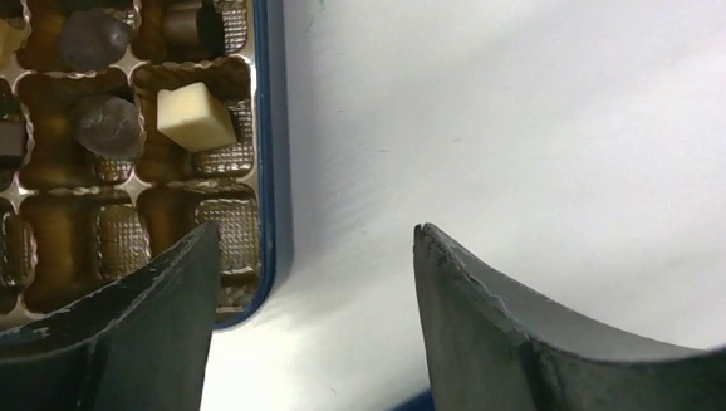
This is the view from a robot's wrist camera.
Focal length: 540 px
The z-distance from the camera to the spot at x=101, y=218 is 22.1 cm.
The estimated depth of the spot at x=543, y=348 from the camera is 6.9 cm.
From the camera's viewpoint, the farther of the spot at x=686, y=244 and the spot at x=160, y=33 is the spot at x=686, y=244.
